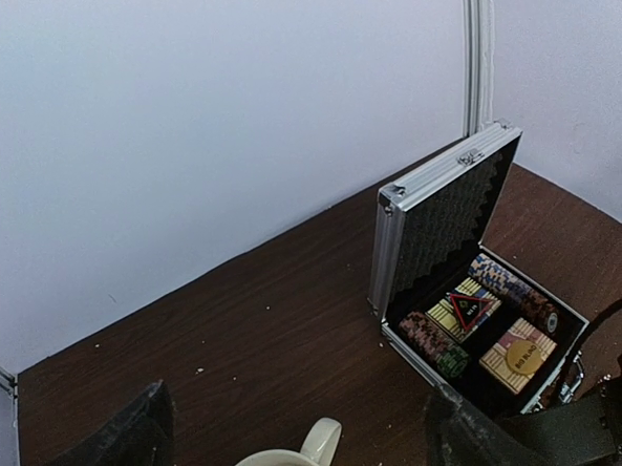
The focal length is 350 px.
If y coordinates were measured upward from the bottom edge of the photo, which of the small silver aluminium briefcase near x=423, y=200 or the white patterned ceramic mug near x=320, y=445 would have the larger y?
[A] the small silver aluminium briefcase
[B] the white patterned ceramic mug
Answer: [A]
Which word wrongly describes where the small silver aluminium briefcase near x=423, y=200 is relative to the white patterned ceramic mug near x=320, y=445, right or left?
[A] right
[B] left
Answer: [B]
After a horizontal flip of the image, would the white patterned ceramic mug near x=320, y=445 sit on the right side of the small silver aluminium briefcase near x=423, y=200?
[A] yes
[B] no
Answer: [A]
